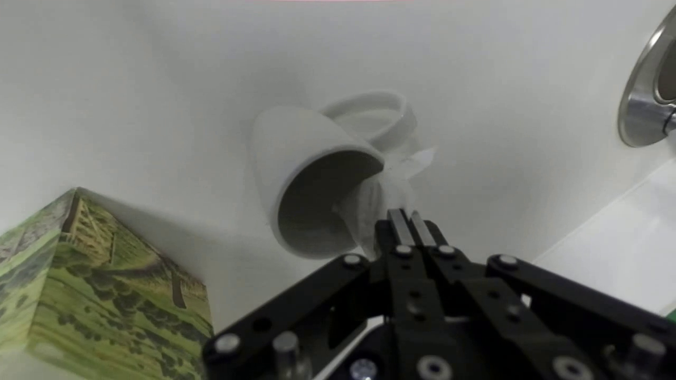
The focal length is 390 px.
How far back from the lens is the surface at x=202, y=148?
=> roughly 25.7 centimetres
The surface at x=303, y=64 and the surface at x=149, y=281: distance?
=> roughly 16.9 centimetres
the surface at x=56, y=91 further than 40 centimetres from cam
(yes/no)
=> no
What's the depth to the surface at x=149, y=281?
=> roughly 23.9 centimetres
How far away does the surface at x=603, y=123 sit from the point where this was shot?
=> roughly 45.1 centimetres
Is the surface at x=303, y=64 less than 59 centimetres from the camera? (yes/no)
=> yes
